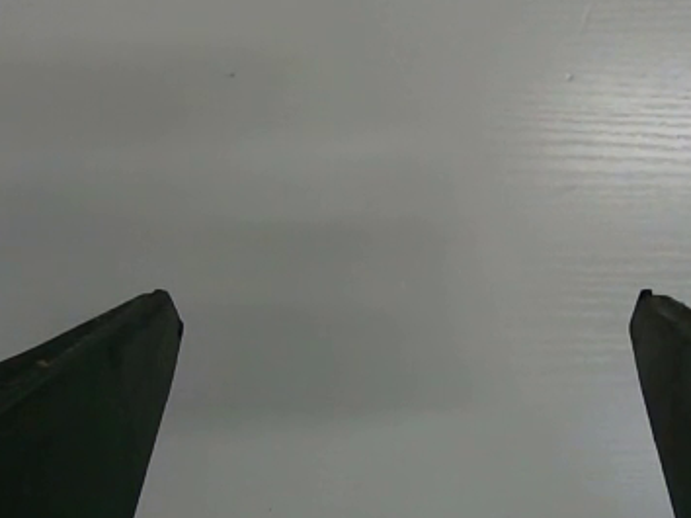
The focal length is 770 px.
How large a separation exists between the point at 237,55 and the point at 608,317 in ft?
0.53

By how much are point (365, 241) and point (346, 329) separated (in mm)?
33

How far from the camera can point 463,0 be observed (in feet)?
0.85

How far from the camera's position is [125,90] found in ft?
0.91

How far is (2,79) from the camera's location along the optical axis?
0.28 m

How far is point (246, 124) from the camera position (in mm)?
273

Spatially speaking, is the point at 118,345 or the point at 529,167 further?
the point at 529,167

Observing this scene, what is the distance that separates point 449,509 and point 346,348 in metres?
0.07

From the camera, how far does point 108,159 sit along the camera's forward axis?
0.921 ft

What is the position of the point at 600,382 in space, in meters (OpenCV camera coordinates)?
(0.093, 0.045, 0.274)

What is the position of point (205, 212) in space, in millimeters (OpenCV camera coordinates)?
(-49, -17, 280)

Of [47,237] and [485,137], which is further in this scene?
[47,237]

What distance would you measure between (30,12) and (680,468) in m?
0.26

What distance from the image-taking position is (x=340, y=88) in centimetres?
26.8

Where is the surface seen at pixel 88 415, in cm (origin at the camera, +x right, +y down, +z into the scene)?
(-3.8, 2.3, 12.0)

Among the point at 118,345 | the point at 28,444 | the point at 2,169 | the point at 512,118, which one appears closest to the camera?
the point at 28,444

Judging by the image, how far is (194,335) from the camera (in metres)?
0.29

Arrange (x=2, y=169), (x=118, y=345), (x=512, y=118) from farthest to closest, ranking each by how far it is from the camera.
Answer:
1. (x=2, y=169)
2. (x=512, y=118)
3. (x=118, y=345)

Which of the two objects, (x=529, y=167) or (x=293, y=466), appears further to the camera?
(x=293, y=466)

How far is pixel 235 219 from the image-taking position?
0.28 metres

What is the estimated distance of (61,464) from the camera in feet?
0.37

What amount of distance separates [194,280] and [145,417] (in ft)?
0.48

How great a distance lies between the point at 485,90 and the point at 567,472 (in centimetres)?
14.3
